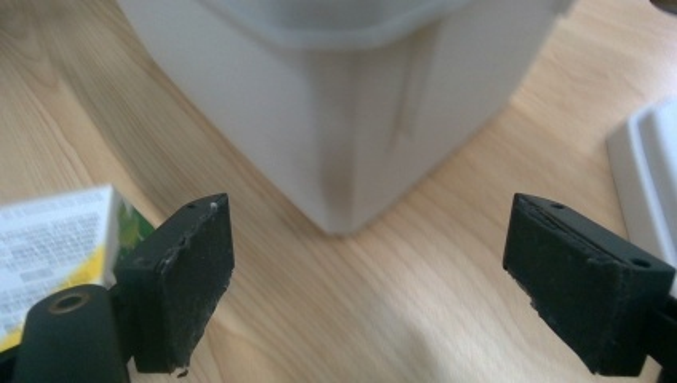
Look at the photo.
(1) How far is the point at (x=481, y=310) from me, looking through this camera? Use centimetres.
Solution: 15.5
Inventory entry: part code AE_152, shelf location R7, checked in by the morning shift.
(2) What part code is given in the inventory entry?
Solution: AE_152
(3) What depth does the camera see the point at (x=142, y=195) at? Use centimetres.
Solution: 19.1
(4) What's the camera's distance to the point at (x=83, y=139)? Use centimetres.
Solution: 21.5
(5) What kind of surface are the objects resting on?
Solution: They are resting on a light brown surface that looks like wood.
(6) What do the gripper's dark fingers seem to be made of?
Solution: Black plastic or rubber
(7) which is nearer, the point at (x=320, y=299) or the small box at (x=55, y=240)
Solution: small box at (x=55, y=240)
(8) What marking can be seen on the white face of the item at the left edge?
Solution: Lines of small printed text
